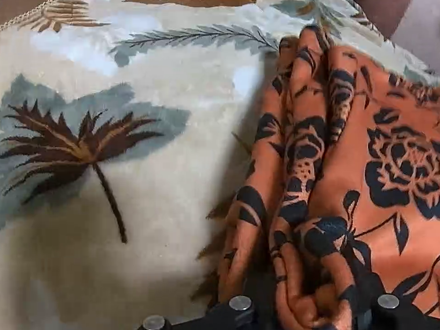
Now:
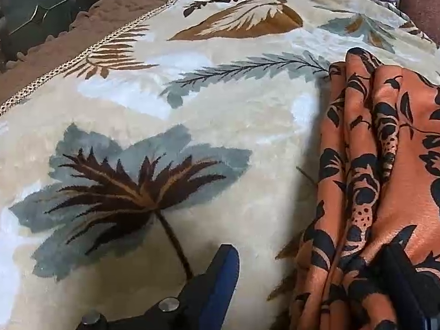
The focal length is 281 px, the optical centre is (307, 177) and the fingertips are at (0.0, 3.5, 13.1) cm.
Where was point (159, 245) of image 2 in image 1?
[94, 197]
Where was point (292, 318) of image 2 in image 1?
[221, 277]
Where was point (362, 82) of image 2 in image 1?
[312, 56]
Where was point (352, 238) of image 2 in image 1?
[292, 189]
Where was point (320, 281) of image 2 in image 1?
[248, 236]
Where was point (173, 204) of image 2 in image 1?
[110, 158]
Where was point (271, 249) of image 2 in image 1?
[201, 209]
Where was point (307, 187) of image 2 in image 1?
[240, 152]
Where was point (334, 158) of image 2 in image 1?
[272, 122]
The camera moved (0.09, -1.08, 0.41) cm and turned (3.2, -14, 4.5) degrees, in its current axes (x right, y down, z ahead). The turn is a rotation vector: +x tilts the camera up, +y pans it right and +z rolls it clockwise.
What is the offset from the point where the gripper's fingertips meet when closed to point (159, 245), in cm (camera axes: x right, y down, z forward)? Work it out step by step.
Match in image 1: (94, 197)
Lens distortion: too large to triangulate
Depth ≈ 12.5 cm
Right of the camera ≈ -7.5 cm
Down from the camera ≈ 3.4 cm
Offset = (right, down, depth) − fingertips = (-7.5, 3.4, 12.5) − (0.0, 3.5, 13.1) = (-7.5, -0.1, -0.6) cm
If I closed now, would that point be between the fingertips? no
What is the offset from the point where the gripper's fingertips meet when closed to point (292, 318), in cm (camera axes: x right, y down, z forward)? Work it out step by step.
Match in image 1: (221, 277)
Lens distortion: too large to triangulate
Depth ≈ 11.8 cm
Right of the camera ≈ -0.7 cm
Down from the camera ≈ 6.5 cm
Offset = (right, down, depth) − fingertips = (-0.7, 6.5, 11.8) − (0.0, 3.5, 13.1) = (-0.7, 3.0, -1.3) cm
If I closed now, would that point be between the fingertips? no
